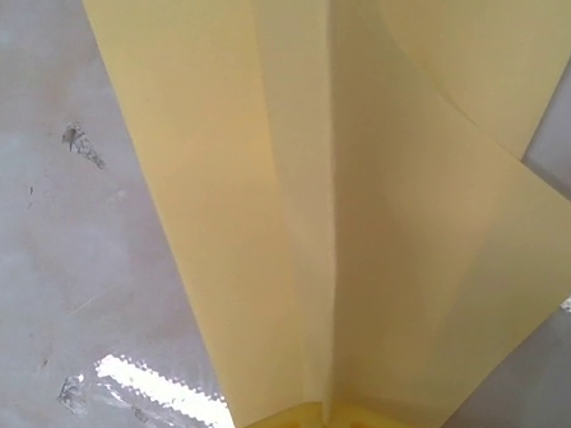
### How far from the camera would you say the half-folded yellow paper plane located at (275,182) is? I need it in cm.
10.2

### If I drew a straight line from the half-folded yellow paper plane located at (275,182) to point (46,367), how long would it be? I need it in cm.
6.6

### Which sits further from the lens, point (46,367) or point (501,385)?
point (46,367)

